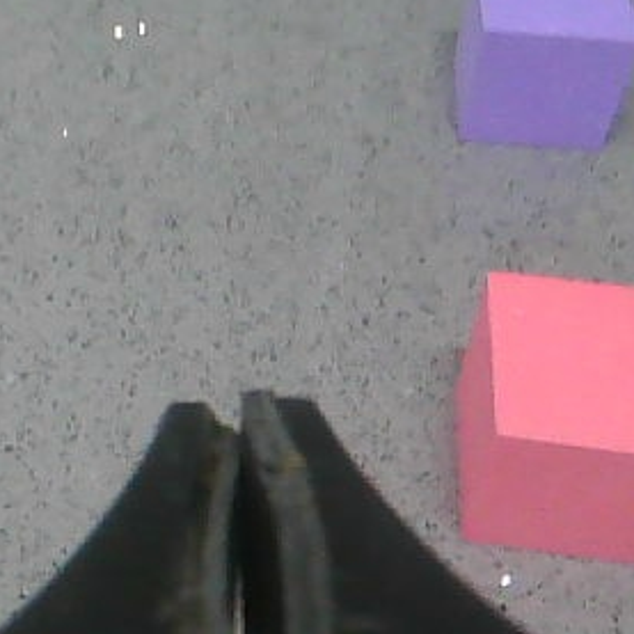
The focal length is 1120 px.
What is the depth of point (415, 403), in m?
0.385
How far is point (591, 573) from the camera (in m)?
0.343
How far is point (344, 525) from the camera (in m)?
0.090
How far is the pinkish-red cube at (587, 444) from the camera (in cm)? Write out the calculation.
True size ≈ 8.2 cm
Edge pixels: (575, 554), (605, 285)
Size in pixels = √((605 − 575)² + (554 − 285)²) = 271 px
Depth = focal length × true size / size in pixels = 1120 × 8.2 / 271 = 33.9 cm
